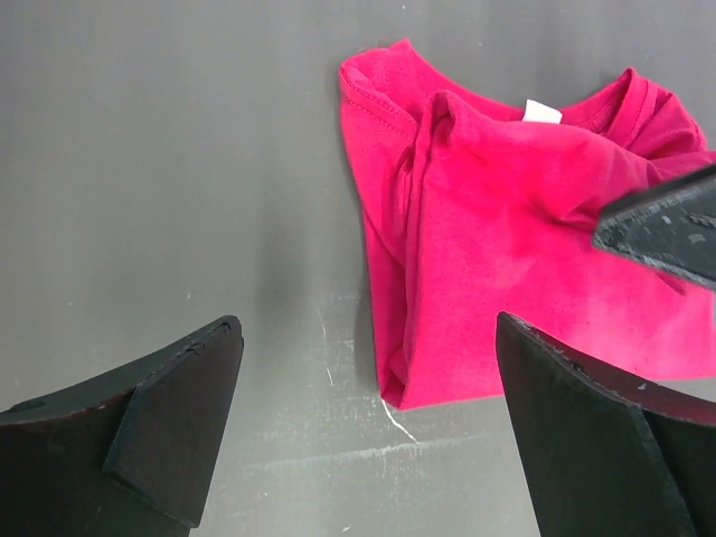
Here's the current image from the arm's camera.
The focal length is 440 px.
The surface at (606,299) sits 9.8in from the camera.
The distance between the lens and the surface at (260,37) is 9.2in.
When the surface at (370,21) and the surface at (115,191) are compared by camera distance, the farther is the surface at (370,21).
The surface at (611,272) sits 9.8in from the camera.
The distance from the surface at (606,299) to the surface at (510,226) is 2.9in.
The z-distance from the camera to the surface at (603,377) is 3.5in.
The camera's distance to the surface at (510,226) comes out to 9.3in.
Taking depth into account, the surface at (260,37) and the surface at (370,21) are 2.6in apart.
